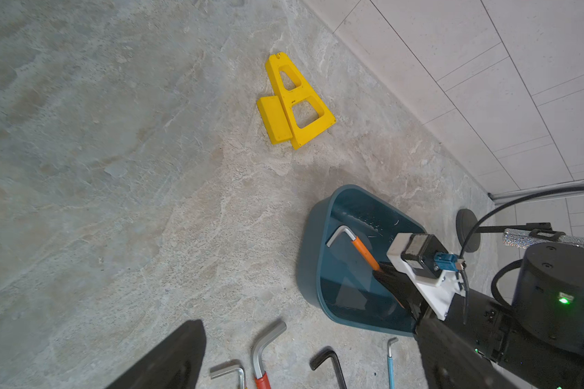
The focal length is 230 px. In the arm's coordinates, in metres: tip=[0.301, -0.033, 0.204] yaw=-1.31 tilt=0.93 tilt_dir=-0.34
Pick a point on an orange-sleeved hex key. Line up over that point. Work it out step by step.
Orange-sleeved hex key: pixel (364, 251)
Where the gripper would land: (204, 287)
Gap right in the image ≈ 0.204 m
Gap up in the image ≈ 0.036 m
Image right, in the arm's axes = (cos(yaw), sin(yaw)) = (cos(-1.31), sin(-1.31)) = (0.258, -0.966)
Image up, in the arm's axes = (-sin(yaw), cos(yaw)) = (0.966, 0.258)
Move = gap right * image right + gap up * image up = 0.204 * (0.258, -0.966) + 0.036 * (0.966, 0.258) = (0.087, -0.188) m
Target = tip + move = (0.301, -0.033) + (0.087, -0.188) = (0.388, -0.221) m
Distance to move = sqrt(0.087^2 + (-0.188)^2) = 0.207 m
Already lined up (within 0.02 m)? 0.207 >= 0.02, so no
